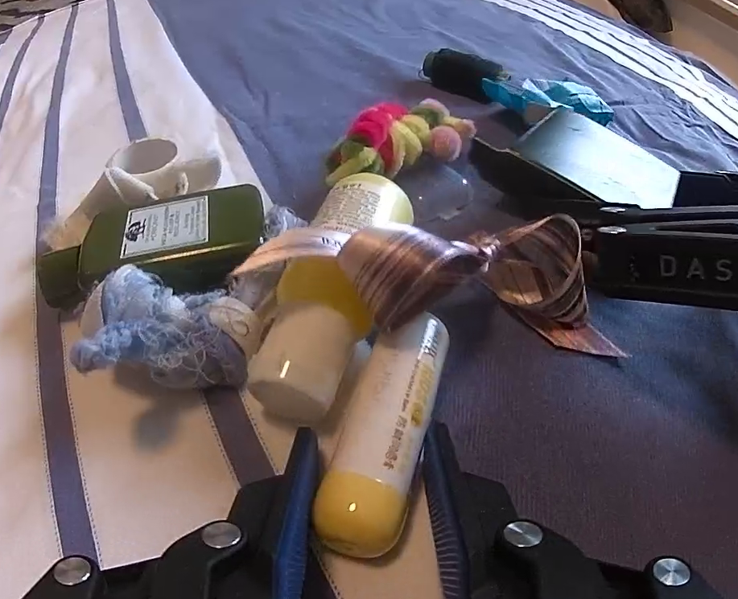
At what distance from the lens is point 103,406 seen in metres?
0.130

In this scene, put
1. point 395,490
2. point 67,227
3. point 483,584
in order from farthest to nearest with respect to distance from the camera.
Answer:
point 67,227
point 395,490
point 483,584

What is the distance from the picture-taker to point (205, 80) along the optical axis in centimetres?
29.2

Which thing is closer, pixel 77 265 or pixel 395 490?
pixel 395 490

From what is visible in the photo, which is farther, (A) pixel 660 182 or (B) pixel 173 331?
(A) pixel 660 182

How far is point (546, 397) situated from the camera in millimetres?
139

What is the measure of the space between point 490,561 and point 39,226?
0.219m

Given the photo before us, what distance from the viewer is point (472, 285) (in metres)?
0.170

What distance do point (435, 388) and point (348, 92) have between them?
220 millimetres

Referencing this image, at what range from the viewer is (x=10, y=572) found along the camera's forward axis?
90 millimetres

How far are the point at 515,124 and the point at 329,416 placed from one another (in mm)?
215

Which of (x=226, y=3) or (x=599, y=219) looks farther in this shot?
(x=226, y=3)

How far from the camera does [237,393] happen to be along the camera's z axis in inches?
5.41

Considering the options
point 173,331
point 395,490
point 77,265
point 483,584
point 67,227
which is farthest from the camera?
point 67,227

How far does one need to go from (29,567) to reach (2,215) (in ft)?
0.572

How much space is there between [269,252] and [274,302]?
0.014 meters

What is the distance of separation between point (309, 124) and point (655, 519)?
236 millimetres

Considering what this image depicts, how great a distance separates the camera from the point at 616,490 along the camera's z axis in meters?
0.118

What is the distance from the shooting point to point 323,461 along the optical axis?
0.397 ft

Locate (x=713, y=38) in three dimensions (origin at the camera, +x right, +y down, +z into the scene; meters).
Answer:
(0.737, -0.575, 0.767)

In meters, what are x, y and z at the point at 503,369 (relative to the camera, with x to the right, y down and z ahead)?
(0.041, 0.021, 0.146)

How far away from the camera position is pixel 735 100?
479 millimetres

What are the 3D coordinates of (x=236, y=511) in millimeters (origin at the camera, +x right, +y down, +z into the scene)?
(-26, 40, 86)
